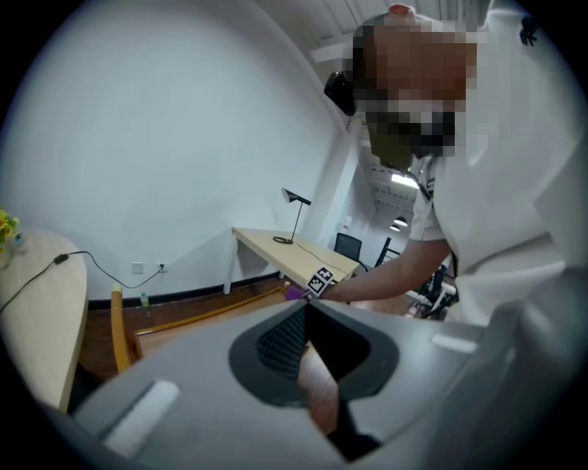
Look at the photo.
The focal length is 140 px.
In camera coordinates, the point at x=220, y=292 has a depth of 1.23 meters.
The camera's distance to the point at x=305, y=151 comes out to 1.48 meters.
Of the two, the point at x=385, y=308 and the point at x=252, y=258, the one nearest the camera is the point at x=252, y=258.
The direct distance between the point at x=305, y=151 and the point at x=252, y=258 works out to 1.37 meters.
